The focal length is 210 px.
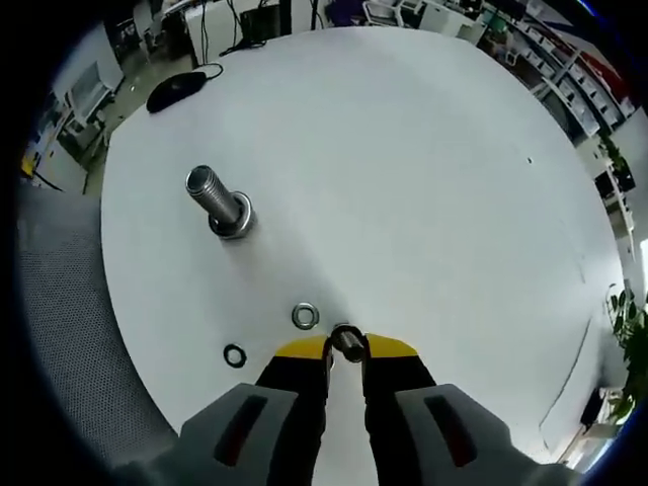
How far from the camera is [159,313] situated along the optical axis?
5.12 inches

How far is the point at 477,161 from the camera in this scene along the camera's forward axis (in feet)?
0.664

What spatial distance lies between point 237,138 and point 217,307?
16.2 centimetres

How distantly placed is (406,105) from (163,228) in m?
0.301

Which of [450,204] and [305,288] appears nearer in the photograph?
[305,288]

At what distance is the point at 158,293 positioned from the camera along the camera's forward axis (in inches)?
5.31

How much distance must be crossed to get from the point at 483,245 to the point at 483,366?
116 millimetres

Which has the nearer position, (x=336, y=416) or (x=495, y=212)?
(x=336, y=416)

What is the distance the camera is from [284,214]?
0.163m

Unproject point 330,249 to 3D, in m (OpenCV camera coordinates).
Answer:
(-0.004, 0.005, 0.158)

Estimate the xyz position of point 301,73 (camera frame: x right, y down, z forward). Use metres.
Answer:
(-0.049, -0.233, 0.224)

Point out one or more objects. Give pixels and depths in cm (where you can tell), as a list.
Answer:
- white table (425, 183): 18.3 cm
- washer (346, 341)
- threaded stud (215, 199): 10.9 cm

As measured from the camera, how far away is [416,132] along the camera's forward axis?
0.203 metres

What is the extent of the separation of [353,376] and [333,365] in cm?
1.8

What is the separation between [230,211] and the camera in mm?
129

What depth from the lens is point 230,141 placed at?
181 millimetres

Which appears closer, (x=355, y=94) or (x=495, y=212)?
(x=495, y=212)

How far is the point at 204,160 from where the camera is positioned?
0.173 m
